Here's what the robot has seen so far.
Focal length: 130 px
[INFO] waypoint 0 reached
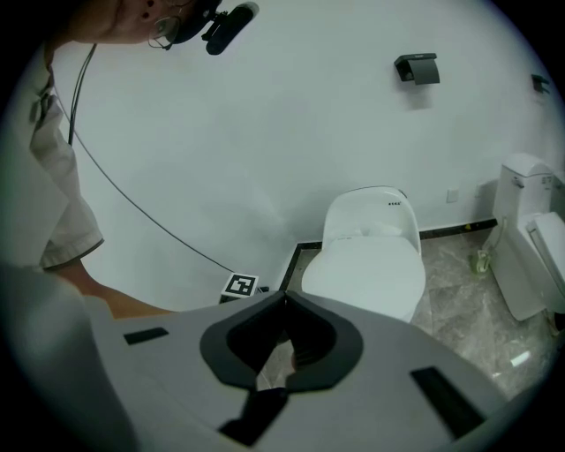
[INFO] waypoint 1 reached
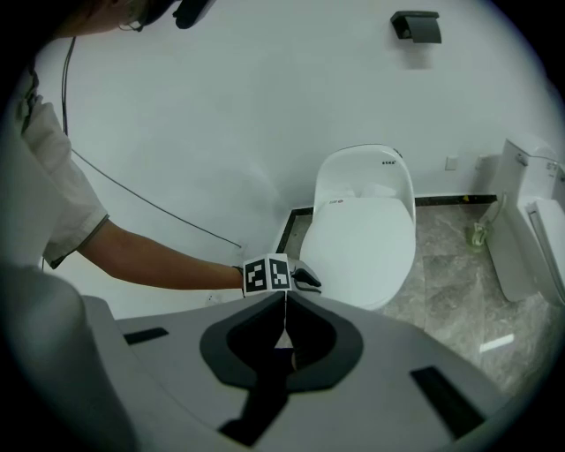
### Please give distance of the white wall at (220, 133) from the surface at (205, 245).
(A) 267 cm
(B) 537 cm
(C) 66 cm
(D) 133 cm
C

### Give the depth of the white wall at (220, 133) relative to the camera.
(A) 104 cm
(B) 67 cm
B

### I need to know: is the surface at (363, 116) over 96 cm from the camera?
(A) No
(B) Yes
A

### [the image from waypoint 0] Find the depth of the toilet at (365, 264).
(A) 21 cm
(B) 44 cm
B

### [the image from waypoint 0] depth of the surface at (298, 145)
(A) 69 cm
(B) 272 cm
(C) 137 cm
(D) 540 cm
A

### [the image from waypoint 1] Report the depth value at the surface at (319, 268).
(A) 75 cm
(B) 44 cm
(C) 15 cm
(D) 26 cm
B

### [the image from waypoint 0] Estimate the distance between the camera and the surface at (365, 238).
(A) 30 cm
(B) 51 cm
B

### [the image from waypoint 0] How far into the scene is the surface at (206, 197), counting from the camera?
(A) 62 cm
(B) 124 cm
A

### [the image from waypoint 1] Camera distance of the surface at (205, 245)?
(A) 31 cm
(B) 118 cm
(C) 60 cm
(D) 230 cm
C

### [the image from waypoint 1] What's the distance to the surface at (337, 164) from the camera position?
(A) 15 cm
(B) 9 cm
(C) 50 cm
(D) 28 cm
C

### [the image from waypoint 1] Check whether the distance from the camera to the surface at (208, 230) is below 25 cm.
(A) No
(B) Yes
A

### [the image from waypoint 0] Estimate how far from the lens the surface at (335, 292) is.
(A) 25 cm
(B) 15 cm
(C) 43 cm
C

